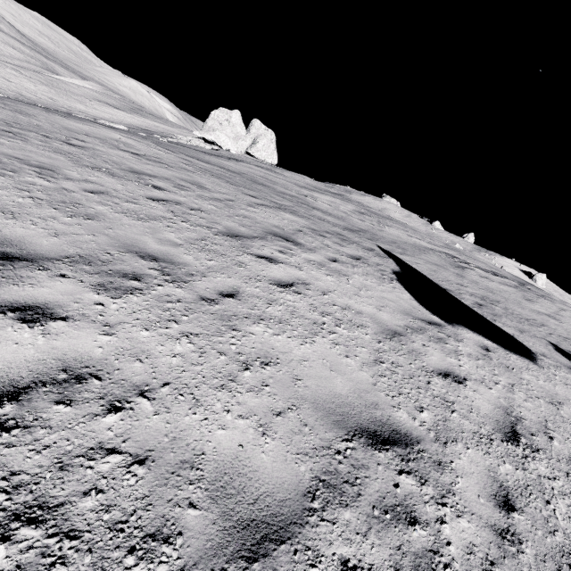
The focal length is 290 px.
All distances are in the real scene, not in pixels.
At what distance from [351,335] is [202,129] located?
1707 inches

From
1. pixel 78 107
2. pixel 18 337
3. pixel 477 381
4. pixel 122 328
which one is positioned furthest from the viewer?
pixel 78 107

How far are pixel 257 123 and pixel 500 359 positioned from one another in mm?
55624

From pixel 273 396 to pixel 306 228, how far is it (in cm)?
765

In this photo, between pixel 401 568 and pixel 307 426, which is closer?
pixel 401 568

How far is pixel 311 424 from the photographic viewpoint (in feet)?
9.73

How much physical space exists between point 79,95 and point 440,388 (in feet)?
198

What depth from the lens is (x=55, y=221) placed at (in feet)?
14.9

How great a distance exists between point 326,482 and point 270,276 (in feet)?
12.3

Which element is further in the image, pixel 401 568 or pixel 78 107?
pixel 78 107

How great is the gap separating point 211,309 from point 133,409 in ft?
5.77

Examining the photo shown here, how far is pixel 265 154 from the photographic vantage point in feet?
169

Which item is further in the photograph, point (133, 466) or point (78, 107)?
point (78, 107)

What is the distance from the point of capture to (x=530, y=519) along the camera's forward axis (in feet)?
9.55

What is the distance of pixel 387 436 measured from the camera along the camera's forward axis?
3.18 m

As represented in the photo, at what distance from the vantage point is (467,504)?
2803 millimetres

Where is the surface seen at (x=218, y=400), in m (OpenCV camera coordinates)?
(-0.66, 1.13, 2.82)

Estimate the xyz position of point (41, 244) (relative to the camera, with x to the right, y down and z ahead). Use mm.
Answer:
(-3354, -558, 3924)

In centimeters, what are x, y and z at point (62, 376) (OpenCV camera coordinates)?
(-193, 79, 248)

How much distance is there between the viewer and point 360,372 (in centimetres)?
401

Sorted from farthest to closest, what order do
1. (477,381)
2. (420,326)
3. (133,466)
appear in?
(420,326)
(477,381)
(133,466)

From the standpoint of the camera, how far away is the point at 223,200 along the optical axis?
9234 mm

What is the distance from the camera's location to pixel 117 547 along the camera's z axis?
1715 millimetres
